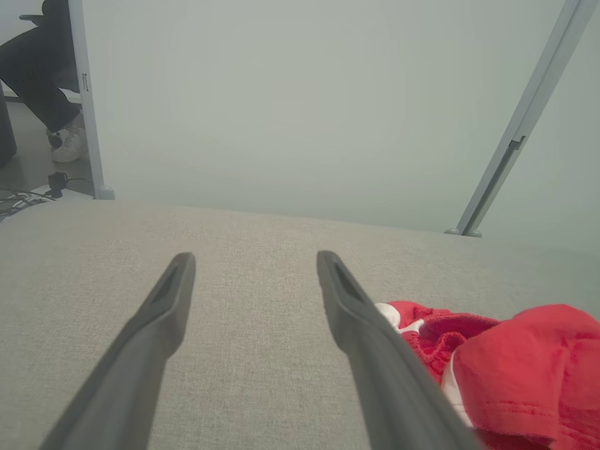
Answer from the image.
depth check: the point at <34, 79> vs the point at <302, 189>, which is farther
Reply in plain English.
Between the point at <34, 79> and the point at <302, 189>, the object deeper in the scene is the point at <34, 79>.
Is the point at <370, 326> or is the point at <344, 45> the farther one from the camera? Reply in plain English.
Ranking the point at <370, 326> and the point at <344, 45> by depth, the farther comes out as the point at <344, 45>.
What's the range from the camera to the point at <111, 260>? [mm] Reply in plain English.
The point at <111, 260> sits 320 mm from the camera.
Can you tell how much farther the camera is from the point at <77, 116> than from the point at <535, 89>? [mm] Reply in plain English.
Taking the point at <535, 89> as the reference, the point at <77, 116> is farther away by 737 mm.
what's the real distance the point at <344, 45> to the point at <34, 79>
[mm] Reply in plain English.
A straight line from the point at <344, 45> to the point at <34, 79> would be 1506 mm long.
